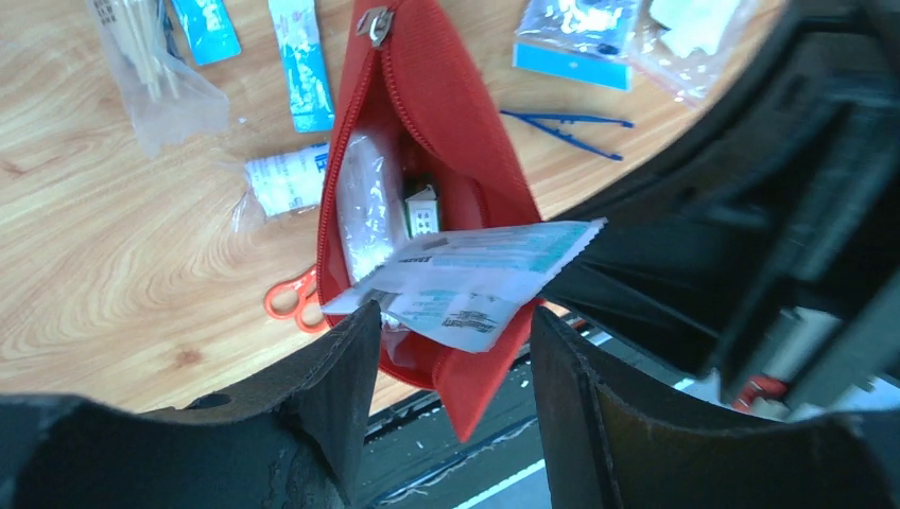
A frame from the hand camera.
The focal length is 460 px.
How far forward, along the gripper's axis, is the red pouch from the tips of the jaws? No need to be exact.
The gripper's remaining advance to be level with the red pouch is 0.04 m.
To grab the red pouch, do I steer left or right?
Relative to the end effector, the red pouch falls on the left.
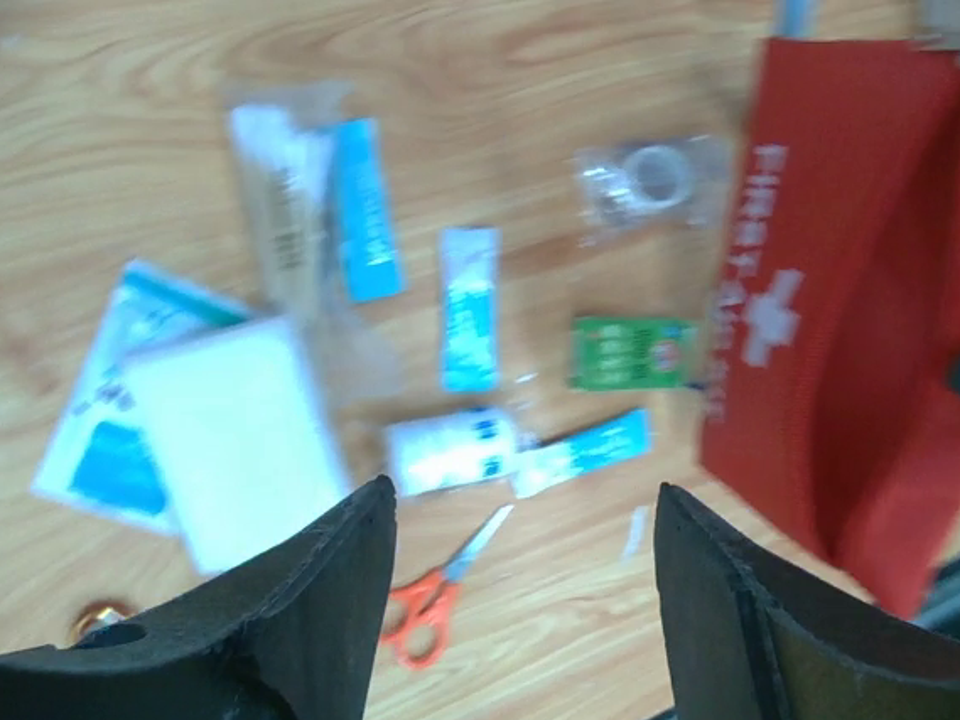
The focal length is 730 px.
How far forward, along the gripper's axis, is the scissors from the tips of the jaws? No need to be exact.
The gripper's remaining advance to be level with the scissors is 0.07 m.
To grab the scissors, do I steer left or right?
Relative to the end effector, the scissors falls on the left.
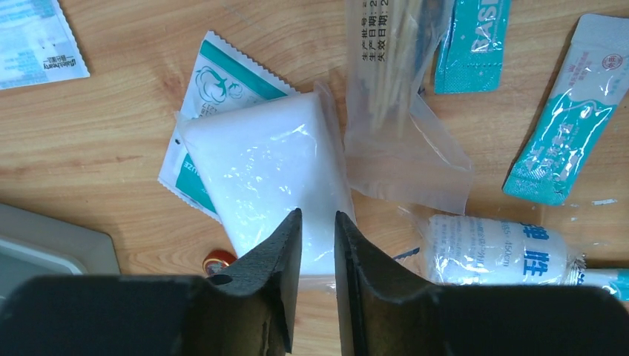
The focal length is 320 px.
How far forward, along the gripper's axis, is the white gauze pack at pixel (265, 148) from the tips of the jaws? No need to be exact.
The gripper's remaining advance to be level with the white gauze pack at pixel (265, 148) is 0.02 m.
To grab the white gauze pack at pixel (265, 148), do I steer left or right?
Relative to the end effector, the white gauze pack at pixel (265, 148) falls on the left.
